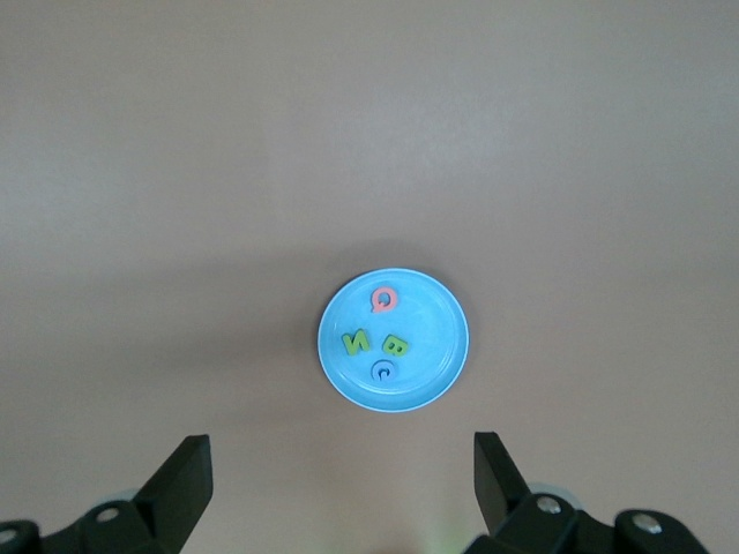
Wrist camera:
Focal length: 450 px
Before the grasp: does the blue plate fit within a 400 millimetres grip aperture? Yes or no? Answer: yes
Compute the depth of the blue plate in camera coordinates. Answer: 608 millimetres
